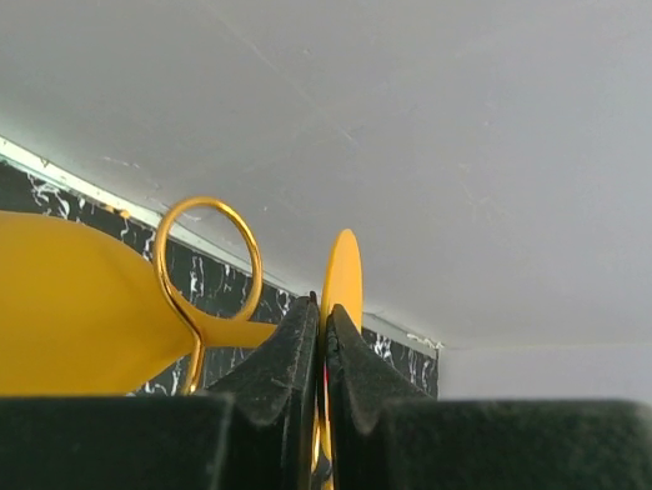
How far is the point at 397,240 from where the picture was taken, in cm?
59.5 centimeters.
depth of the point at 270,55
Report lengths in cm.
33.5 centimeters.
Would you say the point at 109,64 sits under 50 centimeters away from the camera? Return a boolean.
True
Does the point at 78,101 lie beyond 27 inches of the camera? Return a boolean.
False
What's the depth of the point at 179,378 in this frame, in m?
0.512 meters.
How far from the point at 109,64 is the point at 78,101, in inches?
2.3 inches.
